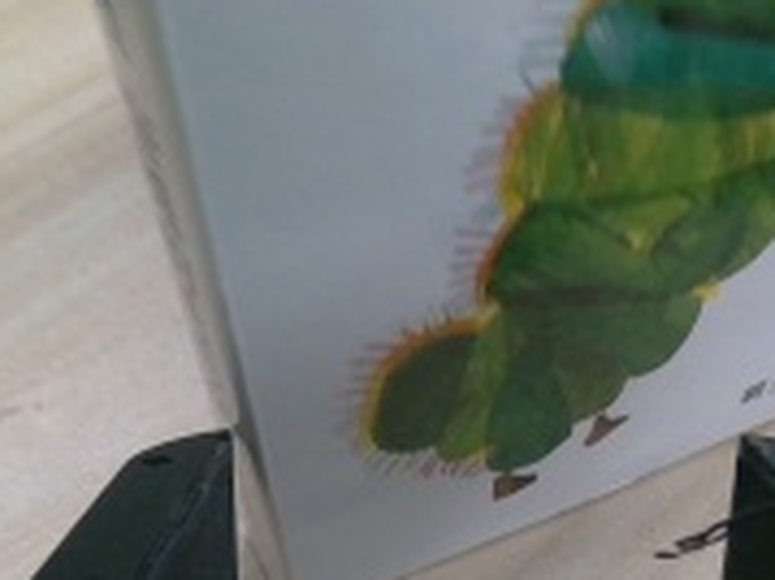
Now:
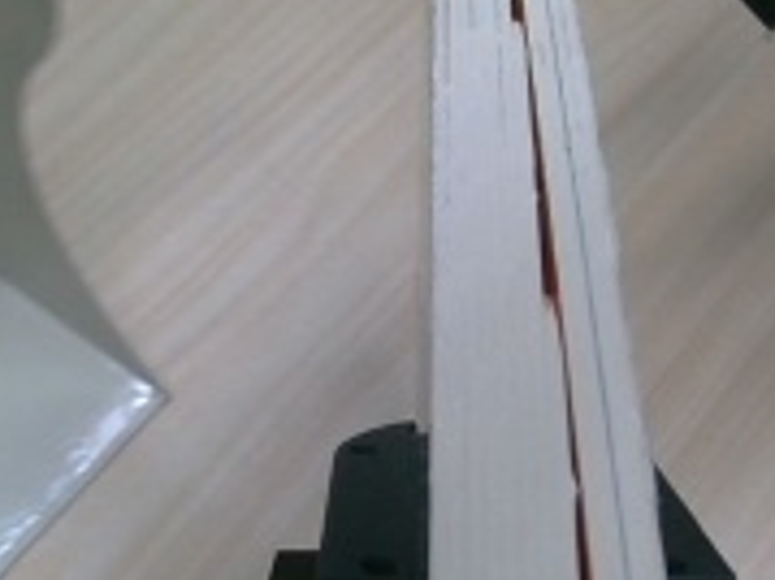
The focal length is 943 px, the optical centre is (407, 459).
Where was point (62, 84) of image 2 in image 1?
out of view
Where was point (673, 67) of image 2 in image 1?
out of view
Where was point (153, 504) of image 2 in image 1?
out of view
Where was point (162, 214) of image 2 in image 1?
out of view
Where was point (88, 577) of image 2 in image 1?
out of view
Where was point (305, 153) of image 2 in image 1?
out of view
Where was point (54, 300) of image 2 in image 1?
out of view
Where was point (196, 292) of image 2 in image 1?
out of view
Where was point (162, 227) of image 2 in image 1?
out of view
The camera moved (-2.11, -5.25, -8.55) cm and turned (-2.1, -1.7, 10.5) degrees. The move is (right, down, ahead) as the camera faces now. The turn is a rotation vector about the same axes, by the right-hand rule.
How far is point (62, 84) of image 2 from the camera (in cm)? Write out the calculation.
Same point in image 1: out of view, so can't triangulate
Depth by eye ≈ 29.8 cm
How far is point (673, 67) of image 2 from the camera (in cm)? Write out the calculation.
Same point in image 1: out of view, so can't triangulate
Depth by eye ≈ 31.9 cm
